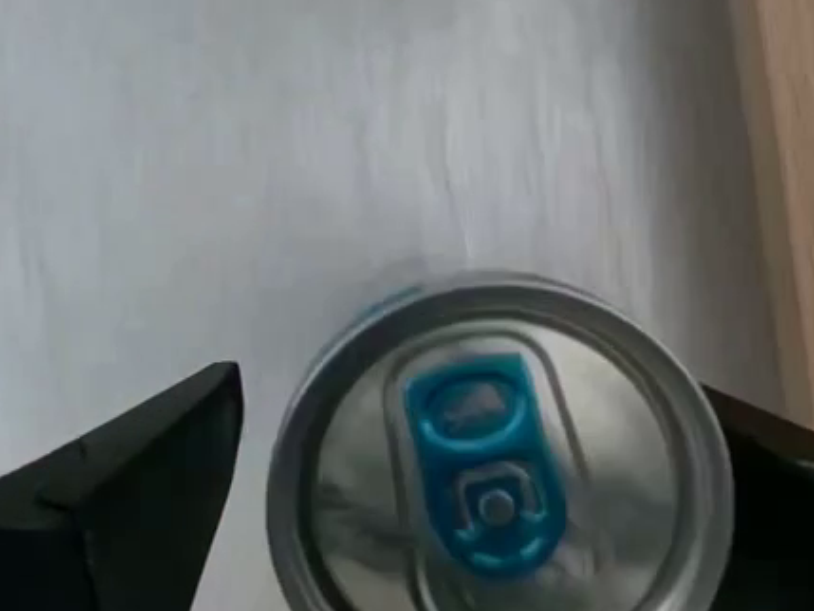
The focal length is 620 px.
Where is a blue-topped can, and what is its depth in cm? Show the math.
Position in the image: (503, 490)
Endpoints: (274, 454), (725, 454)
Size in the image = 725 - 274 = 451 px
True size ≈ 5.2 cm
Distance = focal length × true size / size in the image = 620 × 5.2 / 451 = 7.1 cm
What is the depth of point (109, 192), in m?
0.204
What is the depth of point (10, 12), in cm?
20.1
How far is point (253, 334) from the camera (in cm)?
20.6
